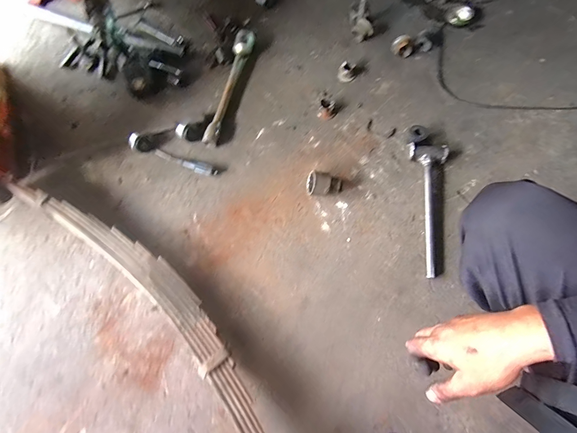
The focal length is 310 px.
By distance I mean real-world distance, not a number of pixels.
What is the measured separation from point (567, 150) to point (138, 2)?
1.457 m

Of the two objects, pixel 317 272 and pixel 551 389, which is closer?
pixel 551 389

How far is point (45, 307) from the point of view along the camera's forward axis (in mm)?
761

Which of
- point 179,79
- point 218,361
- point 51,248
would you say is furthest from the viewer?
point 179,79

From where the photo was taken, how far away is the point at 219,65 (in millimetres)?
983

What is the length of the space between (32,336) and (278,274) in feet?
2.023

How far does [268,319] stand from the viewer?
725 millimetres

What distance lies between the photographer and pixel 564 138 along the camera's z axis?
86.4 centimetres

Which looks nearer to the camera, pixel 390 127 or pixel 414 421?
pixel 414 421

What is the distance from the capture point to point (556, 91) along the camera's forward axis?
90.9 cm

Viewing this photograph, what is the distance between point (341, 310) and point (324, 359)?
11.5cm

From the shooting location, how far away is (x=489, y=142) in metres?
0.870

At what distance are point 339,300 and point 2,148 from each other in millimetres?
999

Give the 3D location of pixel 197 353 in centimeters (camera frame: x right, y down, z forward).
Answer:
(-18.5, 28.0, 62.2)

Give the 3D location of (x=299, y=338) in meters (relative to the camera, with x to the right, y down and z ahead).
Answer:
(0.027, 0.284, 0.707)

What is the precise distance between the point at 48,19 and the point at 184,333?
120.0 cm

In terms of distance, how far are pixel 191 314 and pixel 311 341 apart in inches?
10.89

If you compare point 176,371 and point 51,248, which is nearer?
point 176,371

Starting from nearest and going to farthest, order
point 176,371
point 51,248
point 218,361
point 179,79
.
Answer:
1. point 218,361
2. point 176,371
3. point 51,248
4. point 179,79

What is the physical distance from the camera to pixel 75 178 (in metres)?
0.845

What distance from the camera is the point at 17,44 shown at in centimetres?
104.8

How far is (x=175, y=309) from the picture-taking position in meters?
0.664

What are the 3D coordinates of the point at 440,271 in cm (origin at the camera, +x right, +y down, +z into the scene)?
(36.8, 13.4, 73.7)
